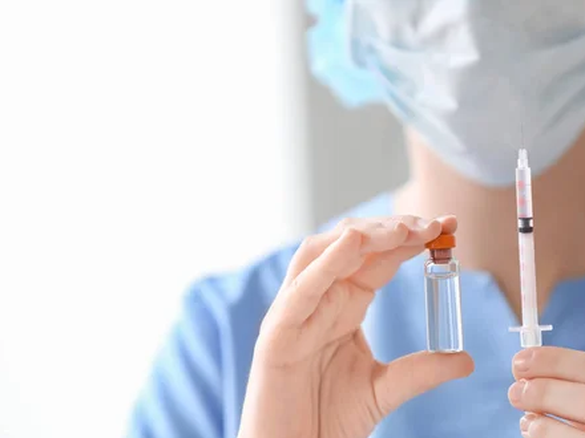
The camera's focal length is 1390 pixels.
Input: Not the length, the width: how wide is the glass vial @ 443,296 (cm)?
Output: Approx. 1.7 cm
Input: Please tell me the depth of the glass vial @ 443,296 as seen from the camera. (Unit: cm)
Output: Approx. 68.8 cm
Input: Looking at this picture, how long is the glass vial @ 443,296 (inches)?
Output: Approx. 2.3 in
